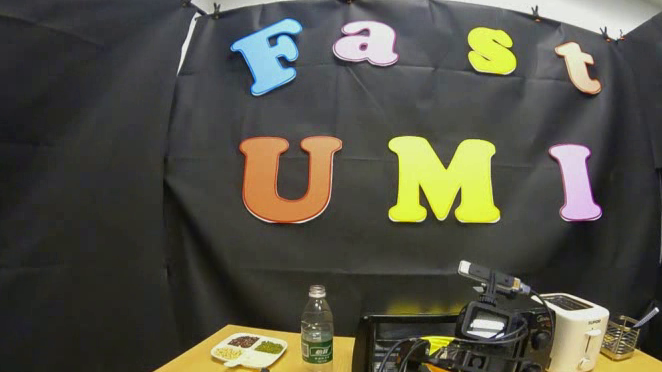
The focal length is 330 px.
Q: Quick one: depth of pixel (439, 218)?
A: approx. 0.845 m
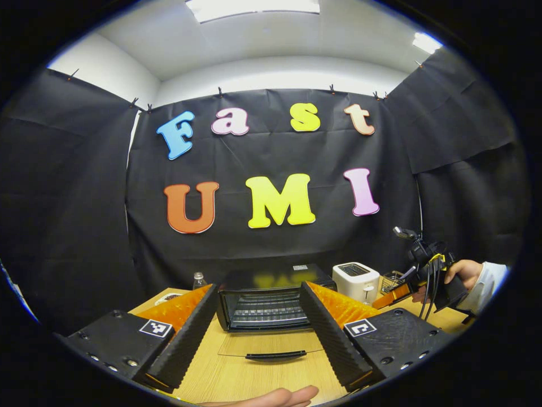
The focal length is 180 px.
Q: Quick one: depth of pixel (312, 93)?
A: approx. 0.983 m
